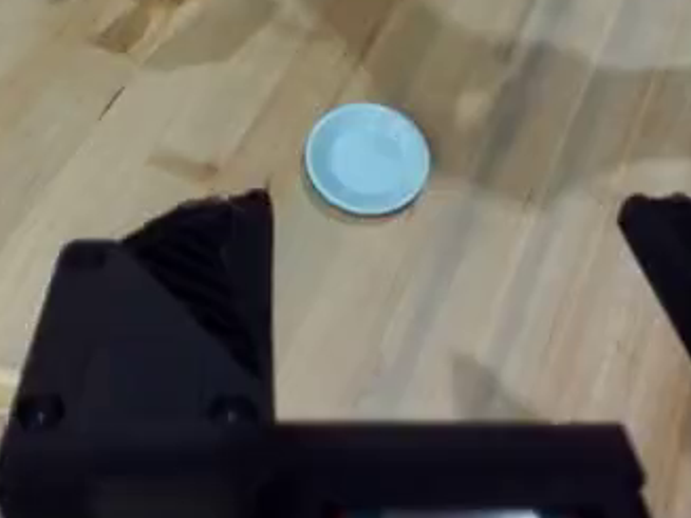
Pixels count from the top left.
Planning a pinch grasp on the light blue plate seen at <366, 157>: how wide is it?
roughly 8.0 centimetres
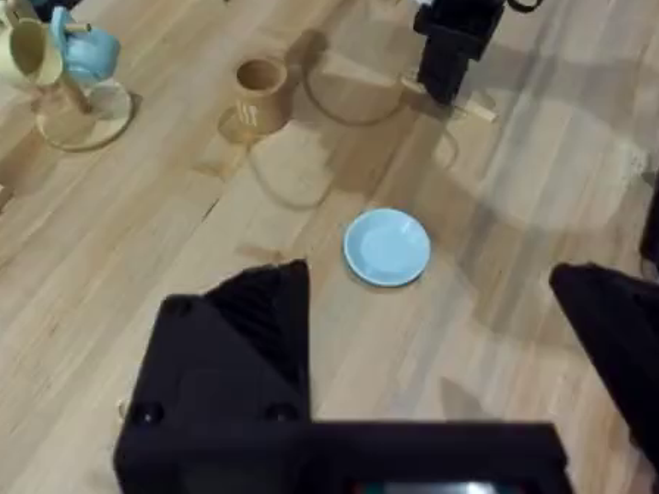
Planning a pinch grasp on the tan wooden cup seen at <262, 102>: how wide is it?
roughly 5.0 centimetres
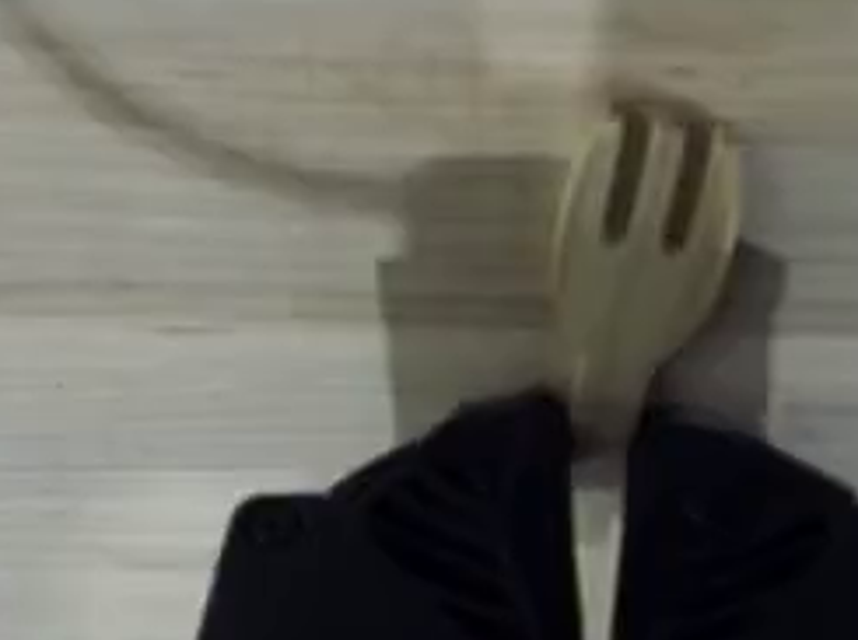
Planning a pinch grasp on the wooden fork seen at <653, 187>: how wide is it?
roughly 2.4 centimetres
